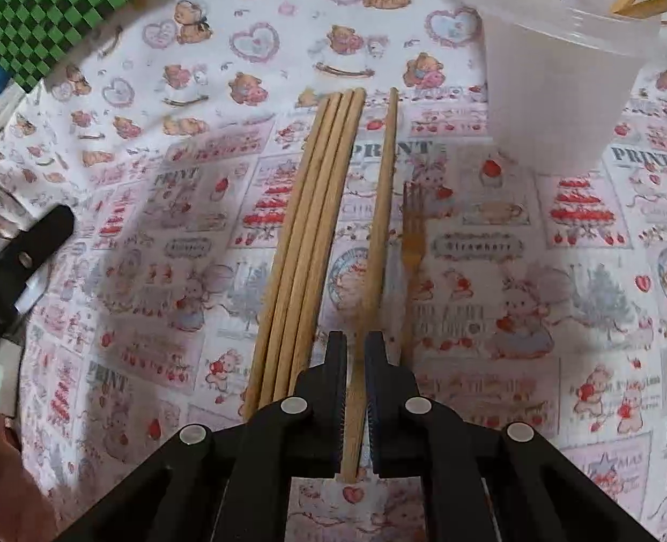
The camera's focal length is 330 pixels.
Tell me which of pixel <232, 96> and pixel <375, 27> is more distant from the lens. Pixel <232, 96>.
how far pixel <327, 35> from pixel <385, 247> 14.6 cm.
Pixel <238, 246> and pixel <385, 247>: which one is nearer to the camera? Pixel <385, 247>.
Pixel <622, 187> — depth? 13.1 cm.
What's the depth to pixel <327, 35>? 17.5 cm.
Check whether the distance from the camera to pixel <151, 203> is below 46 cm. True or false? True.
